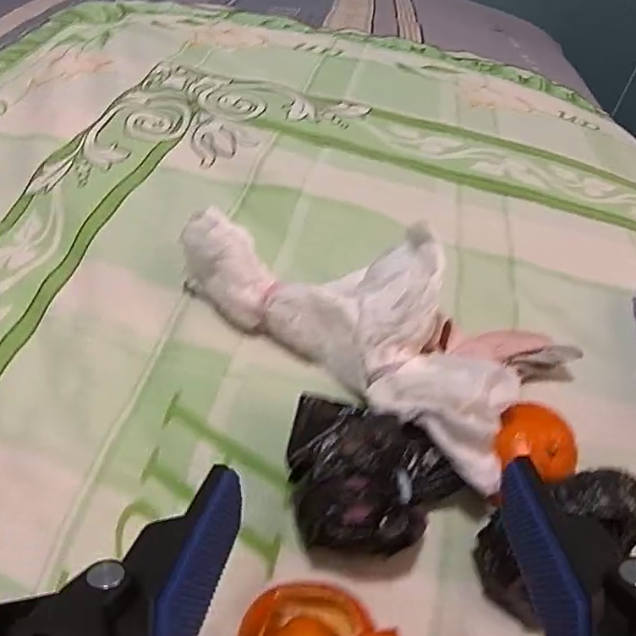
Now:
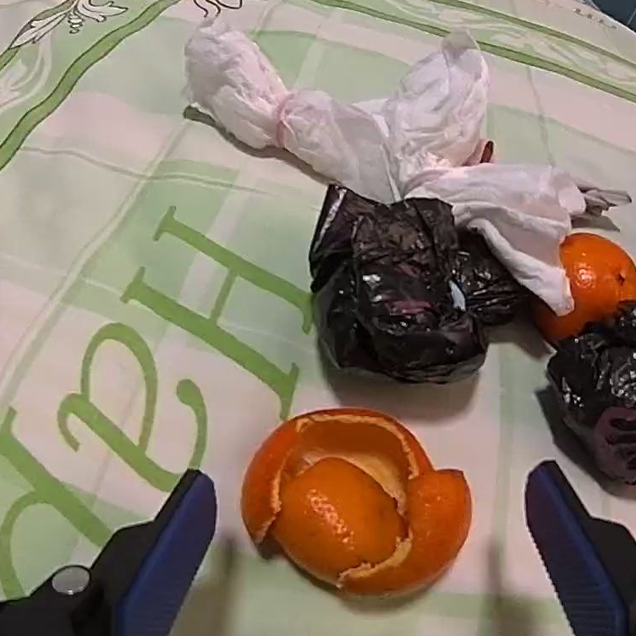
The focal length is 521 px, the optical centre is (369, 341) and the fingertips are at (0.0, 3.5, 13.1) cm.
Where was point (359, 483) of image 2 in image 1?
[321, 635]
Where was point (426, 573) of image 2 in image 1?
out of view
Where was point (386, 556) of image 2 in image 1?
out of view
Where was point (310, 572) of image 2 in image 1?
out of view
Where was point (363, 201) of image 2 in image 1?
[328, 407]
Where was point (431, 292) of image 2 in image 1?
[378, 494]
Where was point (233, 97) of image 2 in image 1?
[224, 287]
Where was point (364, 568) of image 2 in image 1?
out of view
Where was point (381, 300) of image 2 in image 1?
[334, 511]
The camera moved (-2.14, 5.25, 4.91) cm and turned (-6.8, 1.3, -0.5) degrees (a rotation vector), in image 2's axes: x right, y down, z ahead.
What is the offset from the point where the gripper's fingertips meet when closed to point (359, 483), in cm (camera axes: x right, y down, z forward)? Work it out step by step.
In image 1: (321, 635)
Lens distortion: too large to triangulate
Estimated depth ≈ 13.4 cm
Right of the camera ≈ -0.3 cm
Down from the camera ≈ 3.8 cm
From the fingertips = (right, down, depth) - fingertips = (-0.3, 3.8, 13.4) - (0.0, 3.5, 13.1) = (-0.3, 0.3, 0.3) cm
Is that point where the fingertips would close? yes
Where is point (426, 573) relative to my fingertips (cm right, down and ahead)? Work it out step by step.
In image 1: out of view, so can't triangulate
Estimated depth ≈ 12.5 cm
Right of the camera ≈ 1.5 cm
Down from the camera ≈ 6.0 cm
From the fingertips = (right, down, depth) - fingertips = (1.5, 6.0, 12.5) - (0.0, 3.5, 13.1) = (1.5, 2.5, -0.6) cm
Is that point where the fingertips would close? no
